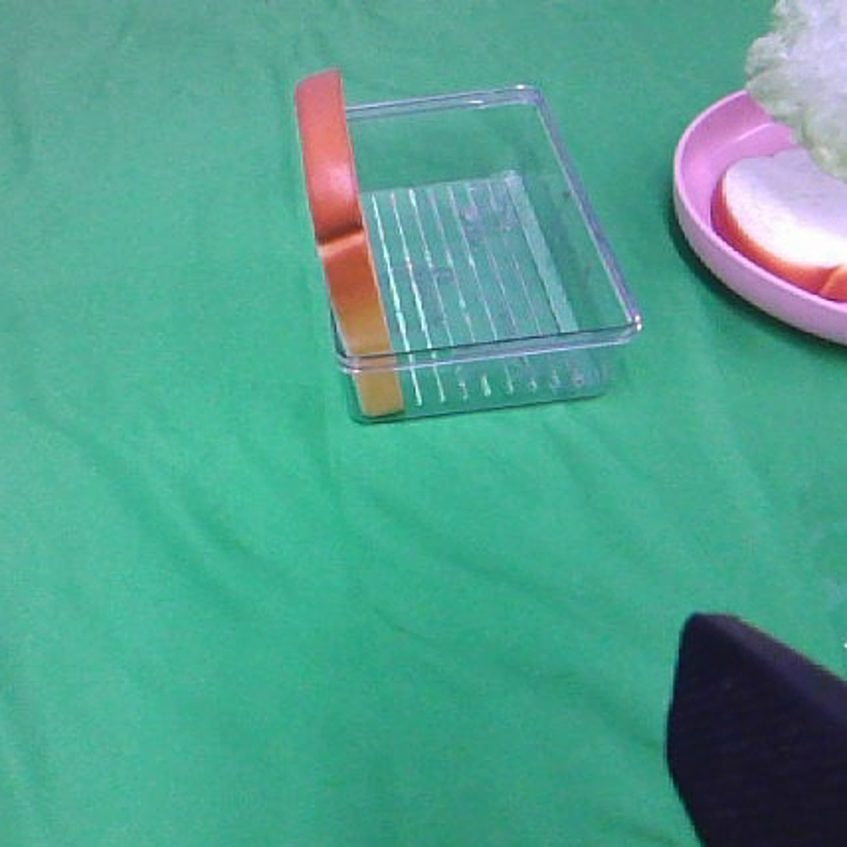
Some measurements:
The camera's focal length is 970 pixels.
1. Quick sanity check: is the lettuce closer than 20 centimeters to the end effector tips?
no
